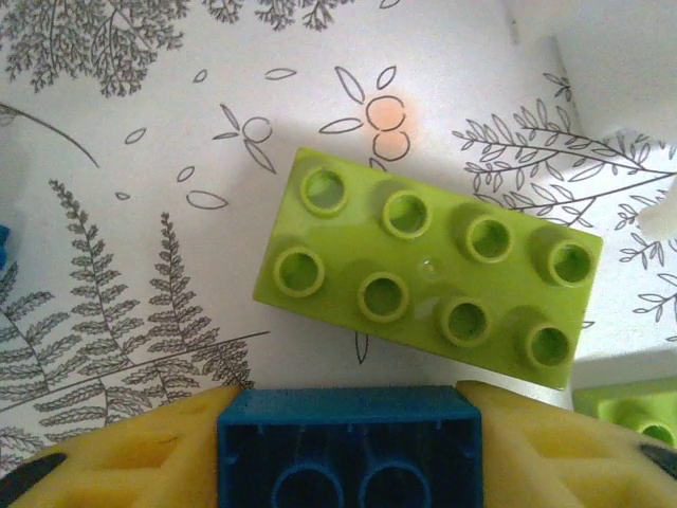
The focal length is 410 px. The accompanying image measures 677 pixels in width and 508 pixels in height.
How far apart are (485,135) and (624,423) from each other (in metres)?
0.071

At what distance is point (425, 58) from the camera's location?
10.2cm

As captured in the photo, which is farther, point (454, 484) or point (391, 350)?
point (391, 350)

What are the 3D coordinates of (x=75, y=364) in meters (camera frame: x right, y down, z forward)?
(-0.063, 0.026, 0.096)

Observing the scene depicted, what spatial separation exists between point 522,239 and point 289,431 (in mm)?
58

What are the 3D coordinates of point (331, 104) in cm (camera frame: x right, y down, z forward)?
(-0.3, -3.7, 10.1)

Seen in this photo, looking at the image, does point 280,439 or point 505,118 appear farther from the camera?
point 505,118

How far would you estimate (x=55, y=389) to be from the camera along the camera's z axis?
0.096m

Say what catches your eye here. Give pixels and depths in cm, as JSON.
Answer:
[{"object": "blue lego", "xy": [349, 450], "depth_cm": 7.7}, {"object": "lime green eight-stud lego", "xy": [428, 279], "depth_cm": 7.8}]

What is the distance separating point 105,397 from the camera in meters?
0.096

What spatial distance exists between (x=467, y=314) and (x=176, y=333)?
0.066 m

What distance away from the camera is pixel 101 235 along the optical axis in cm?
9.8

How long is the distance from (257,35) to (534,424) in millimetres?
104

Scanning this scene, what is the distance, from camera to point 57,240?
0.098m

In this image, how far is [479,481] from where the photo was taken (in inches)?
2.91

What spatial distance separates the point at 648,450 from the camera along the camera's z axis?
2.42 inches

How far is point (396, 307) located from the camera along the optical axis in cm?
7.7
